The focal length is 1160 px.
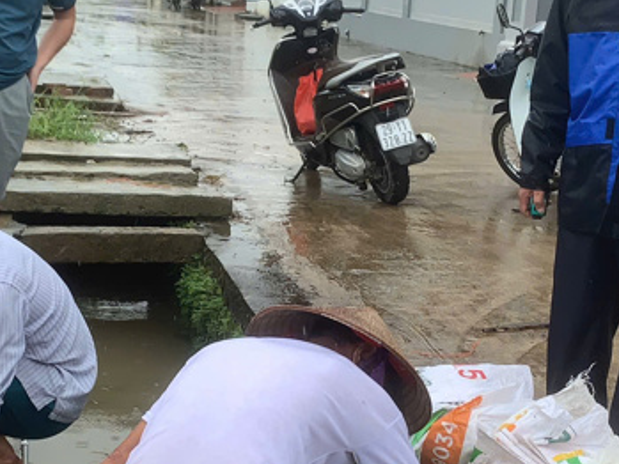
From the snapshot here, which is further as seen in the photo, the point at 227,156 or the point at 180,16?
the point at 180,16

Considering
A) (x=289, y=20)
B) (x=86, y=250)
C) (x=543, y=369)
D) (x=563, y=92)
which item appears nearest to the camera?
(x=563, y=92)

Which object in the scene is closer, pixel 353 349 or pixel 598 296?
pixel 353 349

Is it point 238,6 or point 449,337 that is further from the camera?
point 238,6

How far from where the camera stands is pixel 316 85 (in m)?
7.38

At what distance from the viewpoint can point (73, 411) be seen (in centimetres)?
308

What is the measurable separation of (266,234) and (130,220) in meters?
0.72

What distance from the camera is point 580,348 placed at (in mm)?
3460

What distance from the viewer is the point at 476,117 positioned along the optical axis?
36.9 feet

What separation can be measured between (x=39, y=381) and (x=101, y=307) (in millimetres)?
2936

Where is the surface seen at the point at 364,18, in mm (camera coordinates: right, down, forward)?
(1001, -3959, 21565)

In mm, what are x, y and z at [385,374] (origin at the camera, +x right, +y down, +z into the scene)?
(168, 318, 2597)

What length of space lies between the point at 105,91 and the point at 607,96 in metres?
7.26

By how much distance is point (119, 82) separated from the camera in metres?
12.3

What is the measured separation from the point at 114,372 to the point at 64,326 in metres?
2.03

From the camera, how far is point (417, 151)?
268 inches

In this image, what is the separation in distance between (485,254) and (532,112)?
8.57 ft

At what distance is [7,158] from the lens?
14.9 ft

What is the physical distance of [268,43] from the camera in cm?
2067

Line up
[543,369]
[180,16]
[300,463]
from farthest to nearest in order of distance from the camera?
[180,16], [543,369], [300,463]

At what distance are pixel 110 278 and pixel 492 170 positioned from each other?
3322mm

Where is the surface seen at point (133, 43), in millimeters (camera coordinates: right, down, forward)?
(-2855, -3066, 18624)

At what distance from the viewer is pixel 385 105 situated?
22.4 ft
